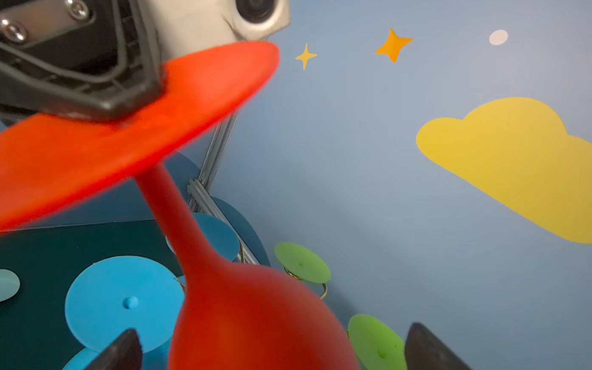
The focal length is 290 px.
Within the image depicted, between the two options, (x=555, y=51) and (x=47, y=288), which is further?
(x=47, y=288)

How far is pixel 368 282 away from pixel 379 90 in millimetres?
338

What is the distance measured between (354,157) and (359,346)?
0.37 meters

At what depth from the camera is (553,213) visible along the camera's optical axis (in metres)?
0.41

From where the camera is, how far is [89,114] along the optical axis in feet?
0.22

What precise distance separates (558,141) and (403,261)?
26.0 centimetres

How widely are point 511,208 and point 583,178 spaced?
0.259 feet

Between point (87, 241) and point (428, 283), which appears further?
point (87, 241)

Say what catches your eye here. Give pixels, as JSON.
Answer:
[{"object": "red wine glass", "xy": [254, 363]}]

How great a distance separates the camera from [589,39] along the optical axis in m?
0.39

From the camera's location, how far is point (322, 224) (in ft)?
2.07

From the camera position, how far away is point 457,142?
47.5 cm

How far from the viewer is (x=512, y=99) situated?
1.418 ft

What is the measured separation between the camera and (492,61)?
1.464 ft

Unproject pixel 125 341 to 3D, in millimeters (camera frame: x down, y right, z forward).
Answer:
(43, -51, 81)

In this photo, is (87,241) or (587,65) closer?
(587,65)

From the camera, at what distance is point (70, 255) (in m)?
0.56

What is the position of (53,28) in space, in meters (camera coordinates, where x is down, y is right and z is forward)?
(-0.051, -0.085, 0.090)
